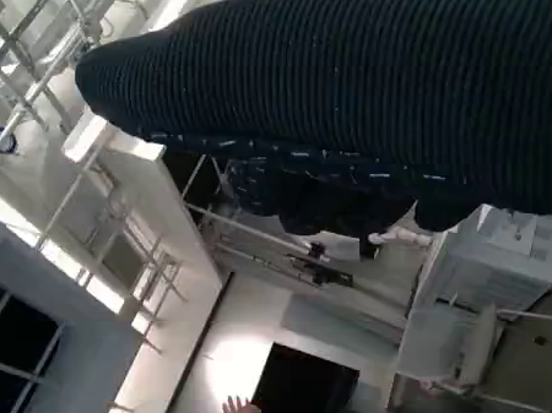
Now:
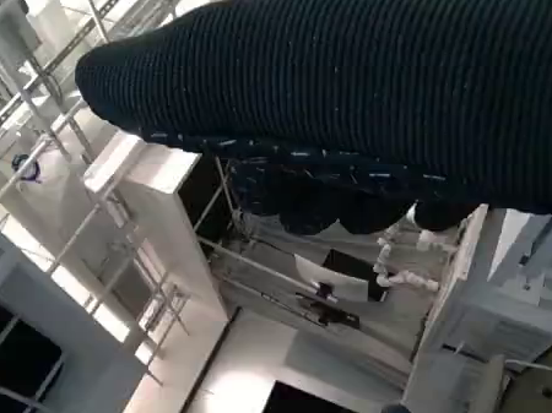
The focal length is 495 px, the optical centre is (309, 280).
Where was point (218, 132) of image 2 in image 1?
on the gripper
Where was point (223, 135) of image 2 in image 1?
on the gripper
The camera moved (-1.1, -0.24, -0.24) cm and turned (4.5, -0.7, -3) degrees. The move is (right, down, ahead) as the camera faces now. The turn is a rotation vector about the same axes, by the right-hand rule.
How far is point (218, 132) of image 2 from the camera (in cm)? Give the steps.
Same point in image 1: it moves with the camera, so can't triangulate
Depth ≈ 8.4 cm
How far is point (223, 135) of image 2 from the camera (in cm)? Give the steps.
Same point in image 1: it moves with the camera, so can't triangulate
Depth ≈ 8.4 cm
